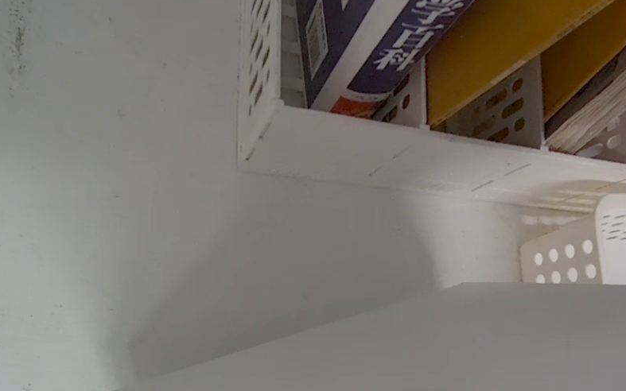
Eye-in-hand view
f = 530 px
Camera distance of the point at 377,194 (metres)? 0.367 meters
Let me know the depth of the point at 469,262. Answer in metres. 0.379 meters
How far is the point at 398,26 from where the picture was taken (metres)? 0.234 meters
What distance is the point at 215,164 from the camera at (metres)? 0.338 meters
